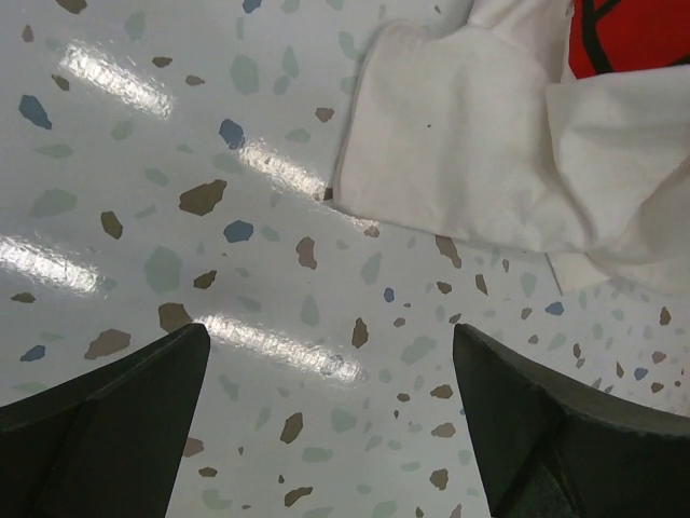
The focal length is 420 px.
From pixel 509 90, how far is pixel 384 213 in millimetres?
101

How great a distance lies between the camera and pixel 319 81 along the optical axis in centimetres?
23.4

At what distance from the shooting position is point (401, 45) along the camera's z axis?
238 millimetres

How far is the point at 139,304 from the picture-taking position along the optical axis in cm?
21.6

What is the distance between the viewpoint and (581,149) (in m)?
0.244

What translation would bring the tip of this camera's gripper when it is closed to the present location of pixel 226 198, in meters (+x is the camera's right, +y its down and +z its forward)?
(-0.059, -0.059, 0.076)

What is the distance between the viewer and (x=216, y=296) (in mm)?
230

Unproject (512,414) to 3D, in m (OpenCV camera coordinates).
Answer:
(0.036, 0.035, 0.095)

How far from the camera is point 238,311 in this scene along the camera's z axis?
9.28 inches

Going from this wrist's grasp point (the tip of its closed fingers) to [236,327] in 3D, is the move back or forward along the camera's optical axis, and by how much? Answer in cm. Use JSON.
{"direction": "forward", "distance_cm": 8.9}

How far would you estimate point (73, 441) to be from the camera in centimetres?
7.5

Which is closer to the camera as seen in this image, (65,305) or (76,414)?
(76,414)

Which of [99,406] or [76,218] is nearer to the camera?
[99,406]

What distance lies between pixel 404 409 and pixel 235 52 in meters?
0.242

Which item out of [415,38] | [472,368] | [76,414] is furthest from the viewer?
[415,38]

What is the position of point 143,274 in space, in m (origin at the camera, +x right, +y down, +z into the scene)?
(-0.107, 0.006, 0.215)

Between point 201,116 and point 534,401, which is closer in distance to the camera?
point 534,401

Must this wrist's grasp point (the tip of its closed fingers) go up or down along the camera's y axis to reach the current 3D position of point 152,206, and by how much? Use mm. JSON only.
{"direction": "up", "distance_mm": 53}

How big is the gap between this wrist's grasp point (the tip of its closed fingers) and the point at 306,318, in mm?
106

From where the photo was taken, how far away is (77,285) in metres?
0.204

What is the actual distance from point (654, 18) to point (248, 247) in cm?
25.7

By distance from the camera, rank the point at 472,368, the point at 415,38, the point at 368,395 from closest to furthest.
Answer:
the point at 472,368 → the point at 415,38 → the point at 368,395

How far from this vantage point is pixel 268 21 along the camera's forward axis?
219mm

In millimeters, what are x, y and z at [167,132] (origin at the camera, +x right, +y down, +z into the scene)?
(-92, -65, 209)

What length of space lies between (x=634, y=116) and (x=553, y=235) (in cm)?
7.8

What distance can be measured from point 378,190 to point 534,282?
14.7cm

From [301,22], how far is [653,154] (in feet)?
0.725
